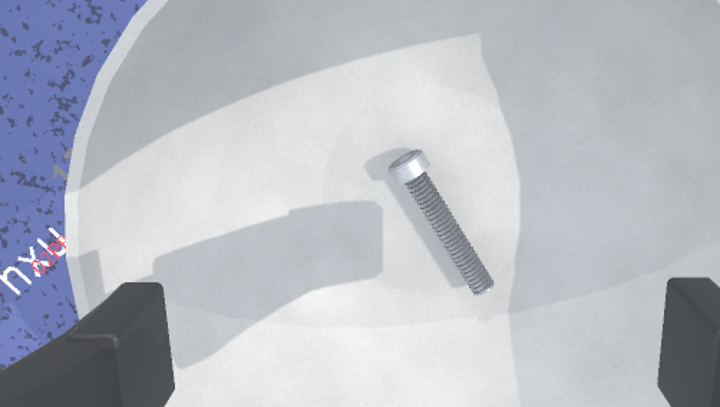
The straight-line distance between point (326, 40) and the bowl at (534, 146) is 7.2 centimeters.
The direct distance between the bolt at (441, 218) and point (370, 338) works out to 4.9 centimeters.
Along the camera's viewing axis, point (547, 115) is 20.4 centimeters out.
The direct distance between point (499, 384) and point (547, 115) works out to 8.7 centimeters.
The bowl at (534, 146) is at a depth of 21.0 centimeters.
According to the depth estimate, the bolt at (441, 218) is 21.0 centimeters from the camera.
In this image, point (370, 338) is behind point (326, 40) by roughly 3.3 centimeters.
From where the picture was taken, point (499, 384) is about 21.7 centimeters away.
